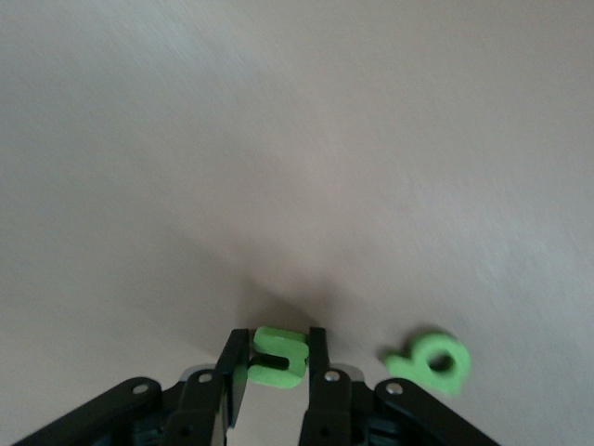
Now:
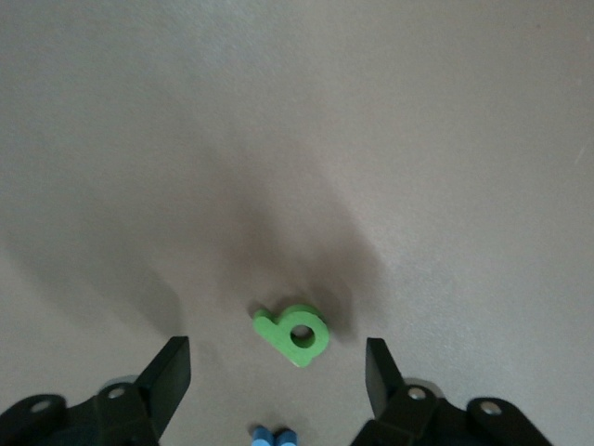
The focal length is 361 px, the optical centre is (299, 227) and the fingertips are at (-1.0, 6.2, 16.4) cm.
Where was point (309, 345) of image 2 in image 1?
[452, 370]
